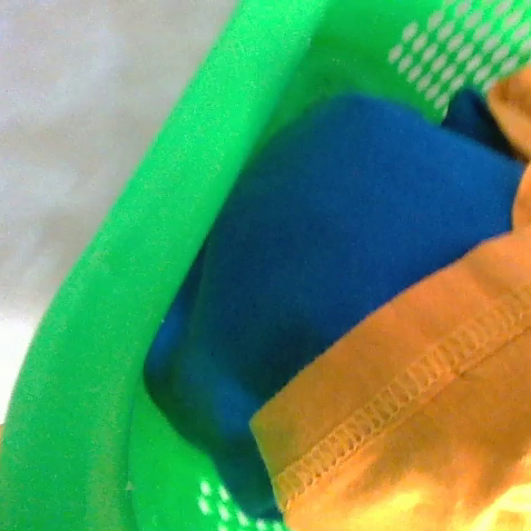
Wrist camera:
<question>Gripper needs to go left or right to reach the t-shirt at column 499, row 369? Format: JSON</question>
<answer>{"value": "right"}</answer>
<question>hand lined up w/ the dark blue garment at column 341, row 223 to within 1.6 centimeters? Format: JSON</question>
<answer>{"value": false}</answer>
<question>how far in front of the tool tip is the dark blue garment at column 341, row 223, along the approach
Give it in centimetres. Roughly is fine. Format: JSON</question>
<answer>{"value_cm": 5}</answer>
